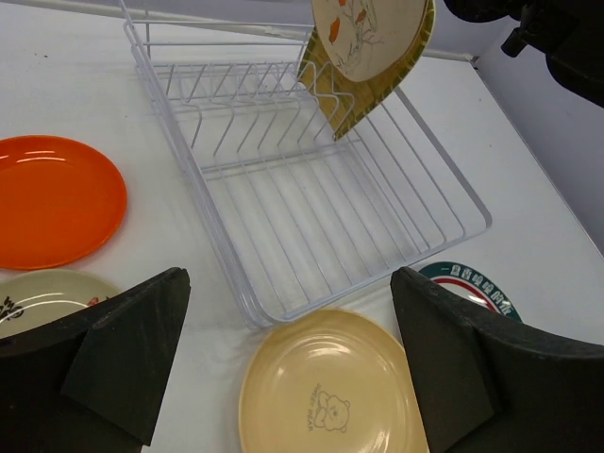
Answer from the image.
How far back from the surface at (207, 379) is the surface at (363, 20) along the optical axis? 83 mm
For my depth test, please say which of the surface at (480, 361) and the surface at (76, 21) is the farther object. The surface at (76, 21)
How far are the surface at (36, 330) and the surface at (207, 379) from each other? 283 mm
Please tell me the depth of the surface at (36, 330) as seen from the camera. 84 mm
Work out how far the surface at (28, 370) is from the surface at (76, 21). 590 mm
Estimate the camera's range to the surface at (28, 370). 65 mm
